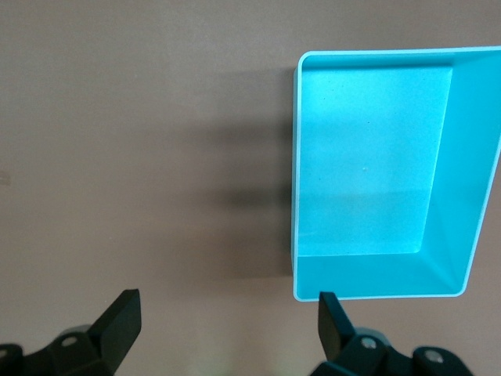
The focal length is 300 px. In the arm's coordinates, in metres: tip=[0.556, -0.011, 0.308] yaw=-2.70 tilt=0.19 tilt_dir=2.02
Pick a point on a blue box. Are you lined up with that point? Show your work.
Blue box: pixel (397, 128)
Spot straight below the gripper: (242, 167)
Gap right in the image ≈ 0.228 m
Gap up in the image ≈ 0.057 m
Image right, in the arm's axes = (cos(yaw), sin(yaw)) = (cos(-2.70), sin(-2.70)) = (-0.904, -0.427)
Image up, in the arm's axes = (-sin(yaw), cos(yaw)) = (0.427, -0.904)
Move = gap right × image right + gap up × image up = 0.228 × (-0.904, -0.427) + 0.057 × (0.427, -0.904) = (-0.182, -0.149) m
New position = tip + move = (0.556, -0.011) + (-0.182, -0.149) = (0.374, -0.160) m
Distance to move = √((-0.182)² + (-0.149)²) = 0.235 m
Lined up (within 0.02 m)? 0.235 ≥ 0.02, so no
